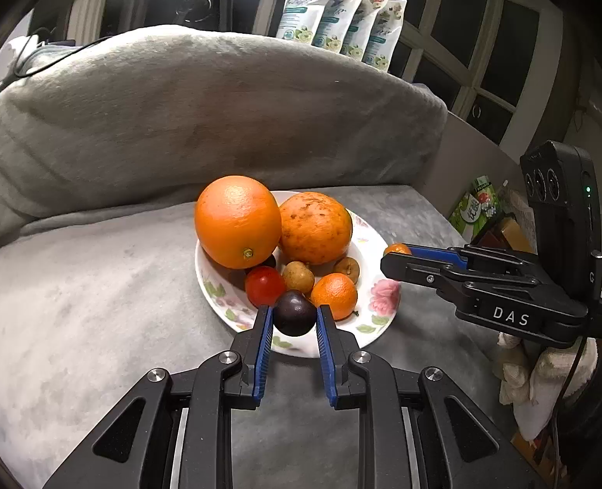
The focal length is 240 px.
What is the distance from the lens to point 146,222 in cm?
21.7

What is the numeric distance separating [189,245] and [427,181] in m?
0.513

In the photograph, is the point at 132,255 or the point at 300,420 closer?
the point at 300,420

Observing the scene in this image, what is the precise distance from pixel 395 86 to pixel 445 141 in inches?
8.83

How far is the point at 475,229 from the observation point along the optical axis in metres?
0.609

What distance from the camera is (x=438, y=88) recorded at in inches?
46.90

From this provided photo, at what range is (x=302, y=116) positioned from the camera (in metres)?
0.245

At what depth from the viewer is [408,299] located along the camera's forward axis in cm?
22.5

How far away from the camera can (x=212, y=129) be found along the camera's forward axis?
0.205m

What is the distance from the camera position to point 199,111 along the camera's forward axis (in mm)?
185

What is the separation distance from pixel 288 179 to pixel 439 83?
1665mm

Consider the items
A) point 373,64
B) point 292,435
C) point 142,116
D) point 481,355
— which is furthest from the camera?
point 373,64

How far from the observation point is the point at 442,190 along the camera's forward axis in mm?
555

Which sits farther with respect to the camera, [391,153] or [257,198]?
[391,153]

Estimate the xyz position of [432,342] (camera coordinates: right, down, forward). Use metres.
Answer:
(0.127, 0.092, 0.189)

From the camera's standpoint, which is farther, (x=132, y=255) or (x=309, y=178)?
(x=309, y=178)

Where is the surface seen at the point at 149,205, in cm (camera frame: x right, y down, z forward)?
(-17.6, -4.6, 23.6)

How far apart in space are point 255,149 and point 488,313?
0.843ft

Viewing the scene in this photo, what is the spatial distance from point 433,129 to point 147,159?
17.56 inches

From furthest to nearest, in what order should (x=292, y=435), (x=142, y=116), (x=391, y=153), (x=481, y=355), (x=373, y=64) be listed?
(x=373, y=64) → (x=391, y=153) → (x=481, y=355) → (x=142, y=116) → (x=292, y=435)

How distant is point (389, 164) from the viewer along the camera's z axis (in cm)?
37.0

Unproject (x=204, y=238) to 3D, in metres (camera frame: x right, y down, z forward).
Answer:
(-0.065, -0.004, 0.151)

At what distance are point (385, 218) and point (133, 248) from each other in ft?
1.039
